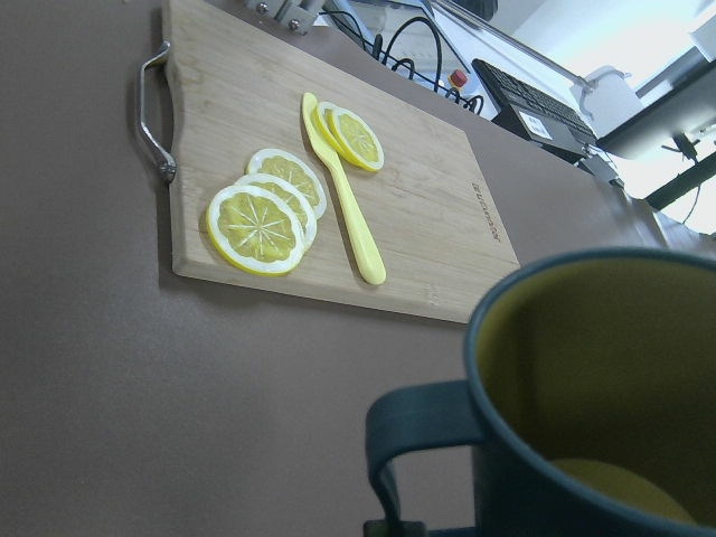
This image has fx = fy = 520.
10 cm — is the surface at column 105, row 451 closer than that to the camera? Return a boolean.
false
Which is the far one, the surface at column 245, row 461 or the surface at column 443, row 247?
the surface at column 443, row 247
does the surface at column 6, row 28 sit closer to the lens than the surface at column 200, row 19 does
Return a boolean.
true
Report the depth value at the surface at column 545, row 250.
approx. 58.9 cm
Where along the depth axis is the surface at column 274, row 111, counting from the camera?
approx. 37.5 cm
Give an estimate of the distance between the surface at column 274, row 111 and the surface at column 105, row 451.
approx. 25.3 cm
